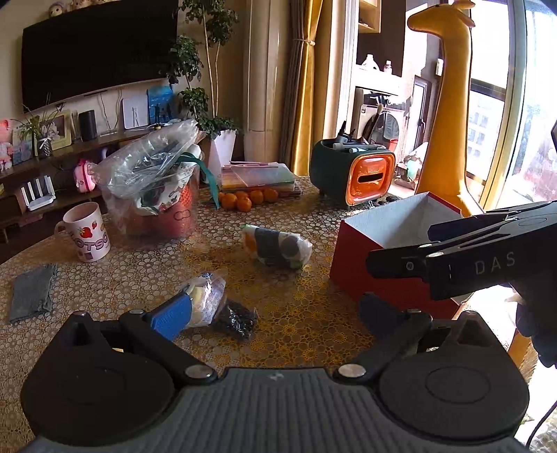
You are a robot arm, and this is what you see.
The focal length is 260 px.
Q1. How much is the distance from the surface at <421, 269> to the surface at <80, 77> (millimeters)?
A1. Around 2026 millimetres

Q2. Compute the depth of the surface at <379, 168> in camera coordinates. Use millimeters.
A2. Around 611 millimetres

Q3. How far would I have to move to get from the surface at <379, 418> to the surface at <309, 441> in a straight line (millimeters)?
A3. Around 16 millimetres

Q4. How far off is the surface at <379, 418> from whoever took this picture (millimeters)?
A4. Around 42 millimetres

Q5. Tell me how far into the scene the surface at <80, 77> sits, measured from the camera. Use millimeters.
A5. Around 1145 millimetres

